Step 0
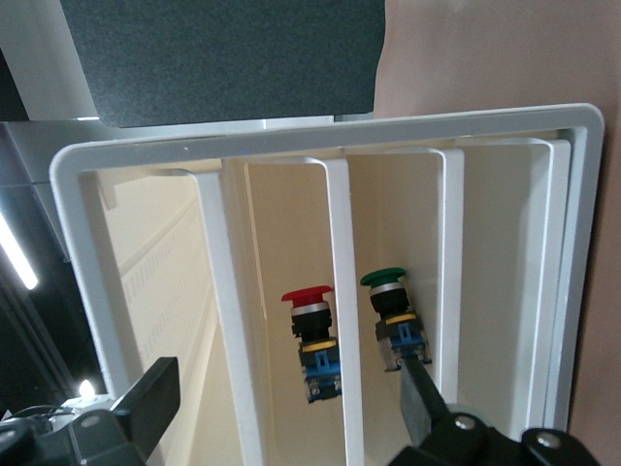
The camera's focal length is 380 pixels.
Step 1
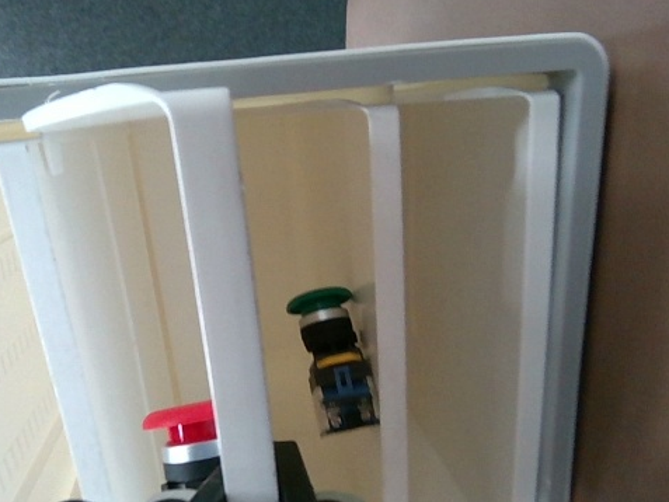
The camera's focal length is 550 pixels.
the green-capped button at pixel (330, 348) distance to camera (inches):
11.6
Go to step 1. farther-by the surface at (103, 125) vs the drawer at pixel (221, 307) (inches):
2.8
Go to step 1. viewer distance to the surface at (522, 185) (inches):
9.7
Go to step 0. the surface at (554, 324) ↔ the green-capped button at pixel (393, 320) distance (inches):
4.2
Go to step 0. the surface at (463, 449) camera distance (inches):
3.7
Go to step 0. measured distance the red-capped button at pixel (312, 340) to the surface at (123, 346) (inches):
4.9
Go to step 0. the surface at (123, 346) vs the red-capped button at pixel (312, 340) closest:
surface at (123, 346)
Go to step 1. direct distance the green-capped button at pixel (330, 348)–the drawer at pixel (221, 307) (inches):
6.9
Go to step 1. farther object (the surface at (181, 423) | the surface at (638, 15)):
surface at (638, 15)
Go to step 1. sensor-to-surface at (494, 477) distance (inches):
11.6
